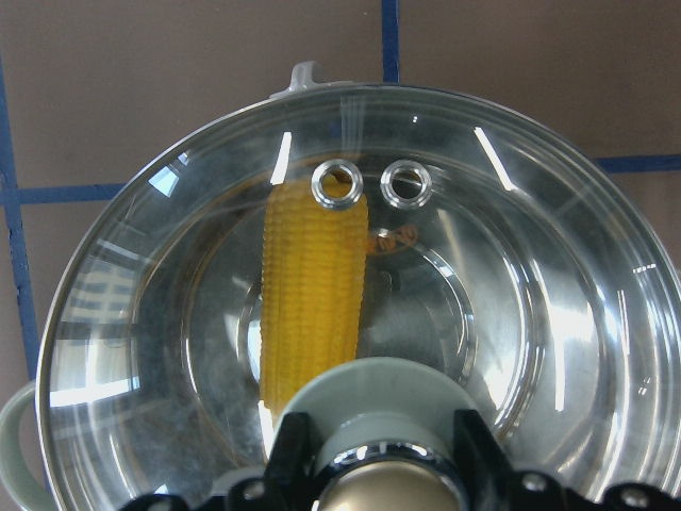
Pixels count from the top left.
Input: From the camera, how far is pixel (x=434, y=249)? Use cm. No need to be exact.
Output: about 27 centimetres
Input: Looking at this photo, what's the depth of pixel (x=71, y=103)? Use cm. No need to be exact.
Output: about 30 centimetres
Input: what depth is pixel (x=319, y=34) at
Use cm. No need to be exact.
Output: about 29 centimetres
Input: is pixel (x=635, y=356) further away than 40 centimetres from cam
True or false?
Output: false
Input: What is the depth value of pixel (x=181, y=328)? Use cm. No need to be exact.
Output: about 23 centimetres
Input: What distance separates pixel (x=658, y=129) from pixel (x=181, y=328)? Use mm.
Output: about 302 millimetres
